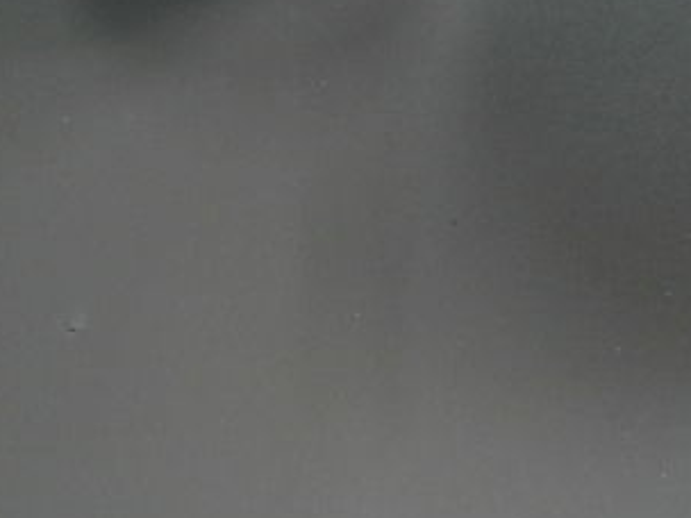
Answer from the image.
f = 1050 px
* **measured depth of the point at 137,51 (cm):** 35
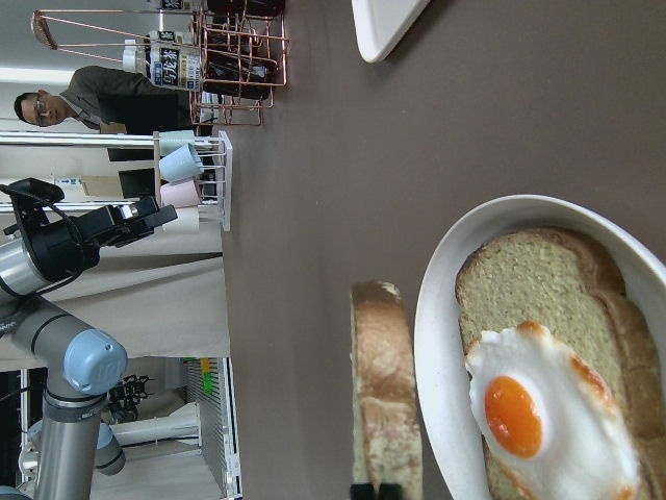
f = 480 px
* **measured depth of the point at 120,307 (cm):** 180
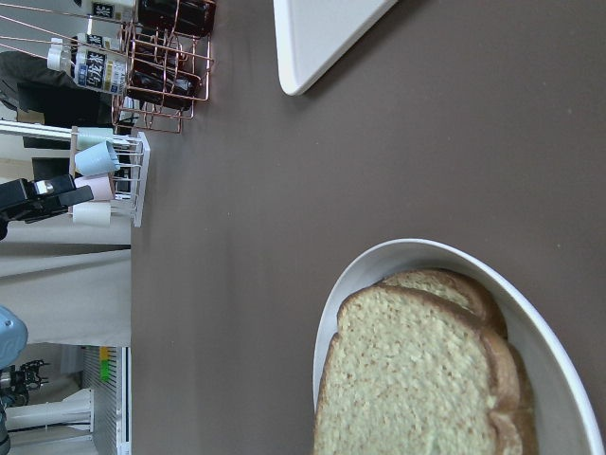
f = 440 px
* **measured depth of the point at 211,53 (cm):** 66
